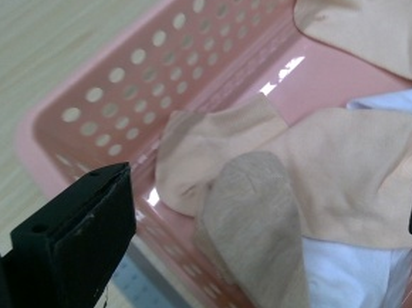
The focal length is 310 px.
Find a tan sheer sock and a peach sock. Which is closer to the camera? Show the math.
Tan sheer sock: pixel (256, 224), depth ~ 14.1 cm
Peach sock: pixel (362, 166), depth ~ 17.5 cm
Depths: 14.1 < 17.5
Closer: tan sheer sock
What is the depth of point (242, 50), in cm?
22.8
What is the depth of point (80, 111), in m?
0.15
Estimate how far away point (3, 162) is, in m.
0.22
